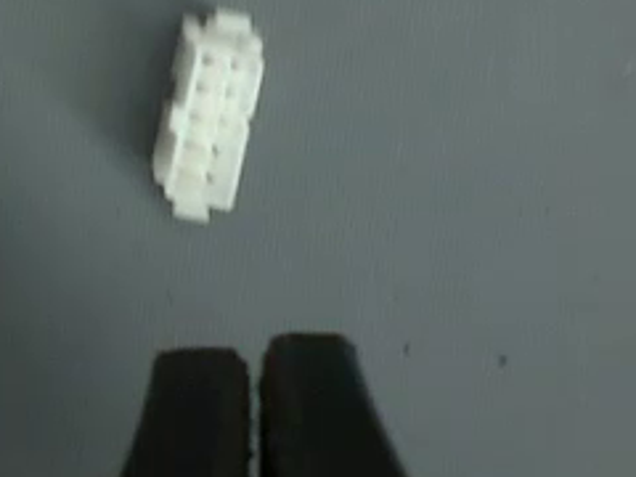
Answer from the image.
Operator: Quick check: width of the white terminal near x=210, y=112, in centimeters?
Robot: ~1.3 cm
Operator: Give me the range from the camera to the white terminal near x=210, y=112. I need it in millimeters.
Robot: ~229 mm
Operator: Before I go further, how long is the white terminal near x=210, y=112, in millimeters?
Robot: ~31 mm
